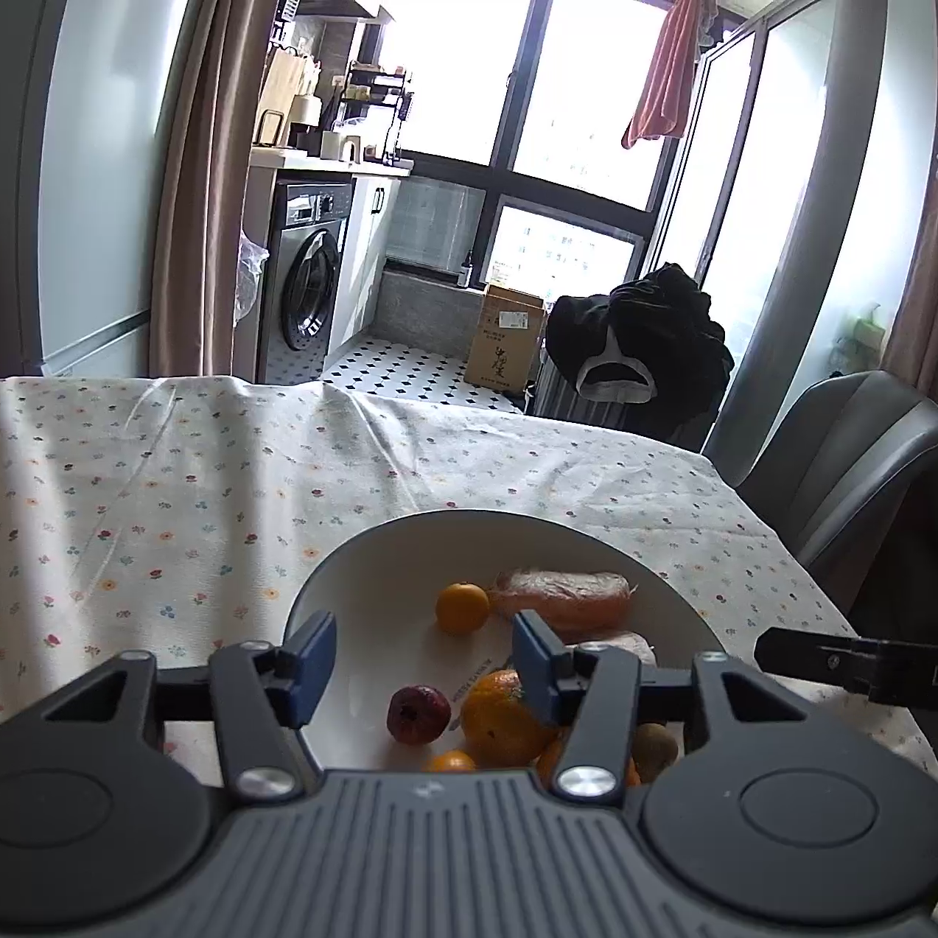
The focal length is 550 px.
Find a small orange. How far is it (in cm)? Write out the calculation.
Location: (463, 603)
Opposite edges: (435, 609), (489, 609)
Span in the image = 489 − 435 = 54 px
Physical span ≈ 2.6 cm
Distance = focal length × physical span / span in the image = 550 × 2.6 / 54 = 26.5 cm
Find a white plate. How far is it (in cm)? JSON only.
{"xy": [381, 580], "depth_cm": 25.0}
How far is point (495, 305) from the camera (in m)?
2.33
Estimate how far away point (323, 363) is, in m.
2.20
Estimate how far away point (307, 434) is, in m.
0.40
